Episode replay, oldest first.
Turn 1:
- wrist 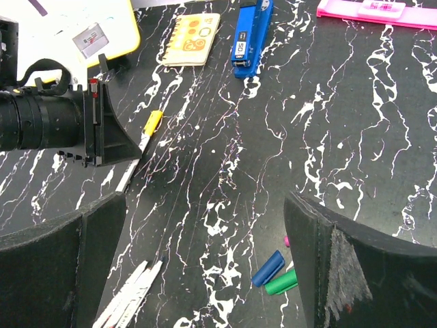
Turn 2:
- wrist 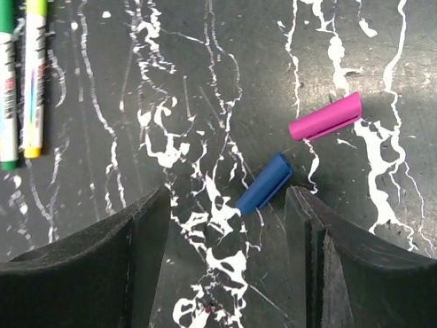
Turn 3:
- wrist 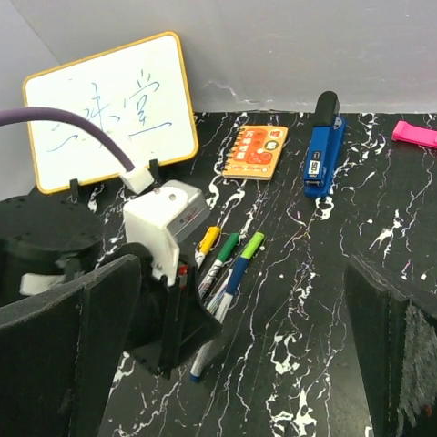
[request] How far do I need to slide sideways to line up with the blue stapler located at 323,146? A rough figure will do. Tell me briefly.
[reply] Roughly 4 inches right for the blue stapler located at 323,146.
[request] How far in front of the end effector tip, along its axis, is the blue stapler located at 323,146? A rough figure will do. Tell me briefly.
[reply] 11 inches along the approach axis.
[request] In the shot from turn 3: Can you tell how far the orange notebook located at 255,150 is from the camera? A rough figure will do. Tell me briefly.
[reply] Roughly 21 inches from the viewpoint.
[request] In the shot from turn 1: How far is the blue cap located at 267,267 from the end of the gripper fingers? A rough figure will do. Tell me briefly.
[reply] 6 inches.
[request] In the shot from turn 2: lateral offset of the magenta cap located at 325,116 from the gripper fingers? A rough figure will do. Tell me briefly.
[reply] Around 2 inches right.
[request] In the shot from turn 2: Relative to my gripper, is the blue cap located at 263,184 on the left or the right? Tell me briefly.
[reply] Should be right.
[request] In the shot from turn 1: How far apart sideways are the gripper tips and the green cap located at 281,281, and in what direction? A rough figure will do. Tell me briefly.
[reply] Around 3 inches right.
